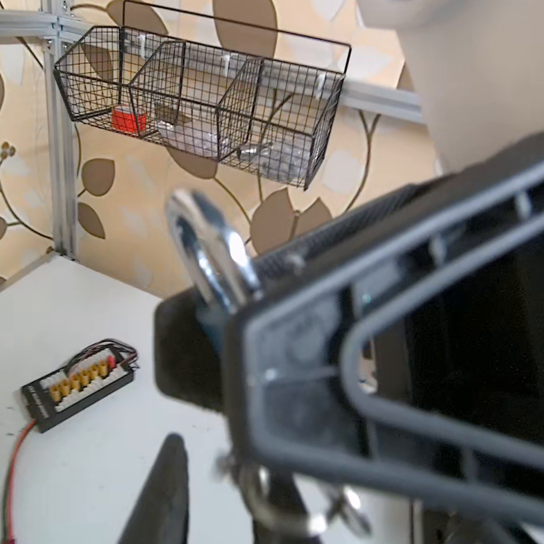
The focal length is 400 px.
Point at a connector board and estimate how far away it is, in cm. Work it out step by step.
Pixel: (70, 388)
Edges: (68, 367), (88, 405)
Span in the image = √((88 - 68)² + (405 - 367)²) = 43 px
Physical span ≈ 6.0 cm
Depth = focal length × physical span / span in the image = 400 × 6.0 / 43 = 55.8 cm
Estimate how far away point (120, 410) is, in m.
0.552
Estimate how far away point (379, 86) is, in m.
0.532
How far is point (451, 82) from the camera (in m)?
0.106
